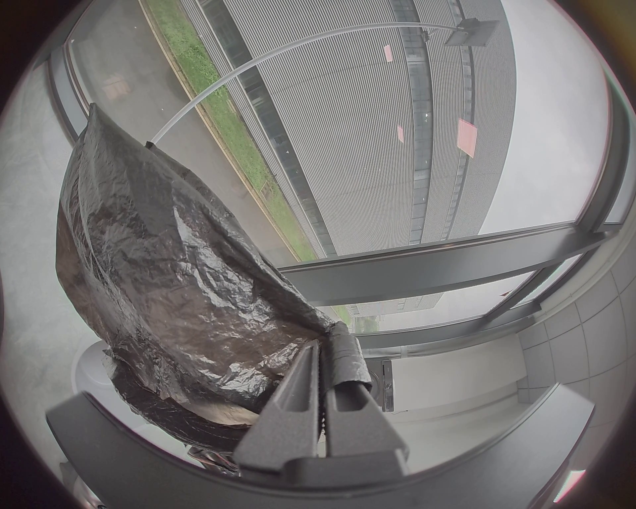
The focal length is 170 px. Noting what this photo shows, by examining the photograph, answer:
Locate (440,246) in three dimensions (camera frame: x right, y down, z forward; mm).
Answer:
(497, -34, 606)

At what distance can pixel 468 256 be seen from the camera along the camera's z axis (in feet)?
1.803

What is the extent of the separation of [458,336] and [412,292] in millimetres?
2194

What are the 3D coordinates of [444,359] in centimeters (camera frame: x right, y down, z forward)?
(172.9, 143.8, 179.6)

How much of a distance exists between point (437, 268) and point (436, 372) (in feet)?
7.163

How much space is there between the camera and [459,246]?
1.903 feet

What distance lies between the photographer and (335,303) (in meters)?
0.620

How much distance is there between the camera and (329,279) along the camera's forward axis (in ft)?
2.145

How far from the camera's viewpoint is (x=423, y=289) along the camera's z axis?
0.566m

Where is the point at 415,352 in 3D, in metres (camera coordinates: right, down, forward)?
(1.266, 1.276, 1.871)

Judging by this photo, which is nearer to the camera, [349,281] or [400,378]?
[349,281]

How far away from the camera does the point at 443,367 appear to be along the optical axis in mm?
1731

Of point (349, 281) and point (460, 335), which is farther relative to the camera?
point (460, 335)

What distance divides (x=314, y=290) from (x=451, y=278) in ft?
1.729

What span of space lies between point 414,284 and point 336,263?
30.6 cm

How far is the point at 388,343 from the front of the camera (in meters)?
1.827

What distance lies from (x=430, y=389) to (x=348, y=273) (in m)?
2.283

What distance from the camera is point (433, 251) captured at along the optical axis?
0.602m

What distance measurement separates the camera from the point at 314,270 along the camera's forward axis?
0.695 m

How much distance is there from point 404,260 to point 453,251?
22.1 centimetres

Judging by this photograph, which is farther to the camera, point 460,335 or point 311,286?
point 460,335
